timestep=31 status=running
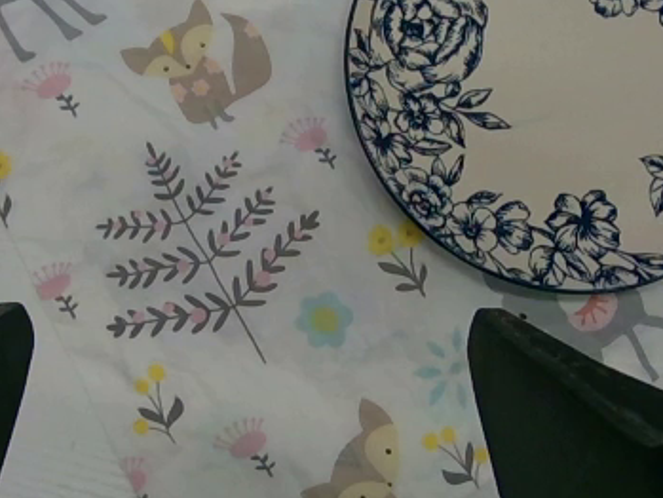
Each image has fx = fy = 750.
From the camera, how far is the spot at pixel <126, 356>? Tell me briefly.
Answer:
0.337 m or so.
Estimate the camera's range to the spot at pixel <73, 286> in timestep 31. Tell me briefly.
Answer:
Looks like 0.339 m.
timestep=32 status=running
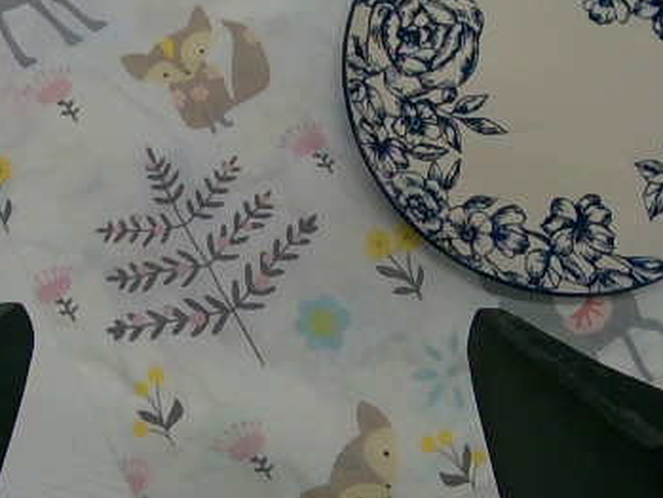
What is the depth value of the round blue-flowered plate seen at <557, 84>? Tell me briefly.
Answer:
Looks like 0.385 m.
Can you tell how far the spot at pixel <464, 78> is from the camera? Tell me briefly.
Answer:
0.378 m.
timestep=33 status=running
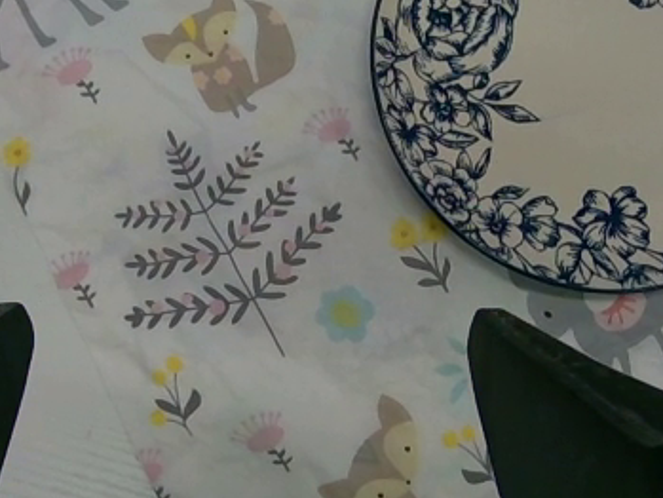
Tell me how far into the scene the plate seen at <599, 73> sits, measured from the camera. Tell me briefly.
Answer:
Looks like 0.370 m.
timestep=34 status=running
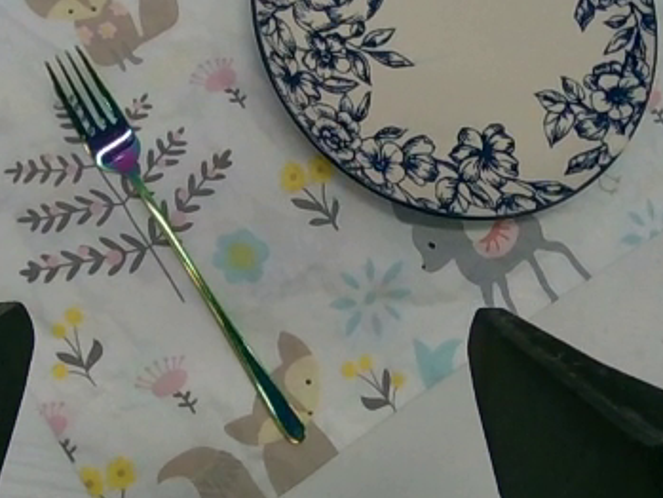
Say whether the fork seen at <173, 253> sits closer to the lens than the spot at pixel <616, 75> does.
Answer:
Yes
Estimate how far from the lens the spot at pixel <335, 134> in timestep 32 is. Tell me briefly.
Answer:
About 0.369 m.
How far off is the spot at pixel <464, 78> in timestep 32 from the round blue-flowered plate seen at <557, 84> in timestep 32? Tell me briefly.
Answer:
They're about 0.049 m apart.
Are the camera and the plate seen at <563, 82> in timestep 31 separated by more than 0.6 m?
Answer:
No
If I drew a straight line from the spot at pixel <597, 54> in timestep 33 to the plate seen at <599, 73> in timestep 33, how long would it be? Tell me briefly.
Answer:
About 0.010 m.
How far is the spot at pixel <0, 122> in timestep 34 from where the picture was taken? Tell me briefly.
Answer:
The spot at pixel <0, 122> in timestep 34 sits about 0.334 m away.
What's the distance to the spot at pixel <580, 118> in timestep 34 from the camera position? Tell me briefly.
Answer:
Somewhere near 0.396 m.
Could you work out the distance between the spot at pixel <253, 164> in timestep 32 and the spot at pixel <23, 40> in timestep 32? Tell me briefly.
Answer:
Roughly 0.131 m in a straight line.
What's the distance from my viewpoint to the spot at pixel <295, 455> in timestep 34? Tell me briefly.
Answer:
It's roughly 0.346 m from the lens.
